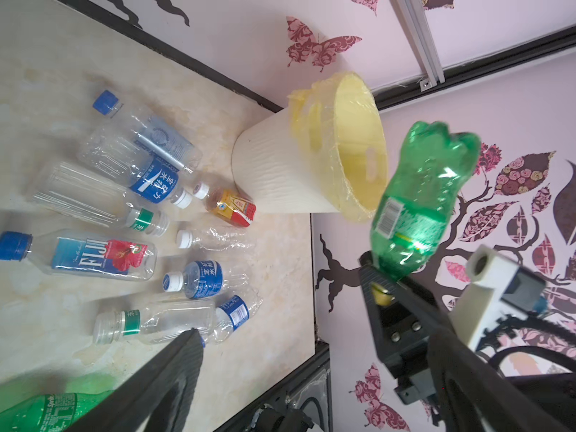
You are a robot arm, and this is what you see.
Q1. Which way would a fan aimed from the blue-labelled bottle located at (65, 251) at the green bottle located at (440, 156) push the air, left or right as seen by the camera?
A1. right

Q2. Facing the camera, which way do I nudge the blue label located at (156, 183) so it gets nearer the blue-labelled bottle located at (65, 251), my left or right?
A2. right

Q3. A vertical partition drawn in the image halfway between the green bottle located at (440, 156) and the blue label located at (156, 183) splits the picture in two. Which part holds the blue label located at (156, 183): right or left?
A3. left

